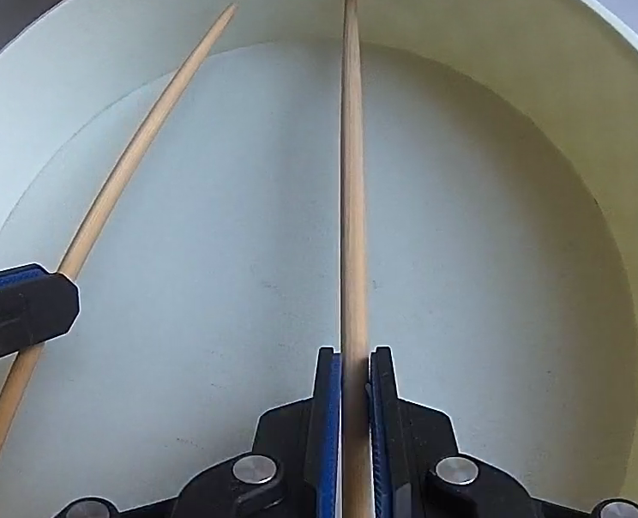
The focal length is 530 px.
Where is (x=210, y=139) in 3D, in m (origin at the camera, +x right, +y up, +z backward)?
(-0.043, 0.047, -0.201)

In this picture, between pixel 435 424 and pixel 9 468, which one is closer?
pixel 435 424

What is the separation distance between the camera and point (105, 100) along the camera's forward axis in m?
0.222

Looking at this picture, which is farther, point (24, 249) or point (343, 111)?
point (24, 249)

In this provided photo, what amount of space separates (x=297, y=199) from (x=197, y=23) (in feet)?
0.316

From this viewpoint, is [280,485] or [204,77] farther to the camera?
[204,77]

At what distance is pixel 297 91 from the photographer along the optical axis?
0.199 metres

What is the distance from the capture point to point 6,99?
0.192 metres

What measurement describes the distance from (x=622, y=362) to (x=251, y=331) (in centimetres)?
11.4

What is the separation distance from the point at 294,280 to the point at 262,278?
1.1 centimetres

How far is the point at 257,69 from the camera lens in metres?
0.210

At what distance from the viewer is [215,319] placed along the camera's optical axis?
17.0 cm

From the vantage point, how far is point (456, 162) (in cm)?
17.2

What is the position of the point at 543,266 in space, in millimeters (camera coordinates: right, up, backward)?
(68, -2, -151)

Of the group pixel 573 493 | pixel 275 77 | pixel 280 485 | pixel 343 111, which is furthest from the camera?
pixel 275 77

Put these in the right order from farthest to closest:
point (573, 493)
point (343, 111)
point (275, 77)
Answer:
point (275, 77)
point (343, 111)
point (573, 493)

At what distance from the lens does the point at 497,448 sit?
0.134 meters

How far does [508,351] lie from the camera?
14.4 centimetres

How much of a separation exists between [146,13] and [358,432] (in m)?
0.186

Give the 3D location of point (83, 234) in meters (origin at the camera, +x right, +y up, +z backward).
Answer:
(-0.075, 0.007, -0.155)

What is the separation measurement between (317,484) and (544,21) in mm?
140

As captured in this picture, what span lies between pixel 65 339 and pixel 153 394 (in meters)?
0.047

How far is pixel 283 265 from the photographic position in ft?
0.563
